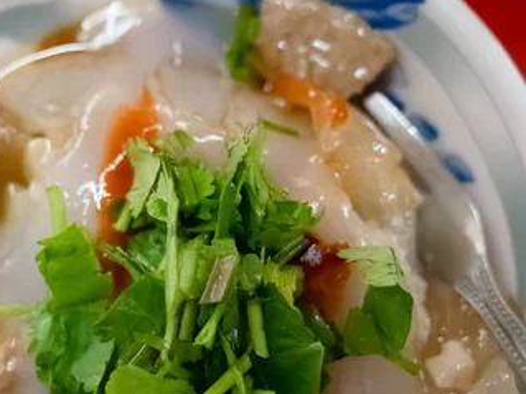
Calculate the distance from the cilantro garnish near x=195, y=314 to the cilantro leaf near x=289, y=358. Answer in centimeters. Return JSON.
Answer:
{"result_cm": 2.2}
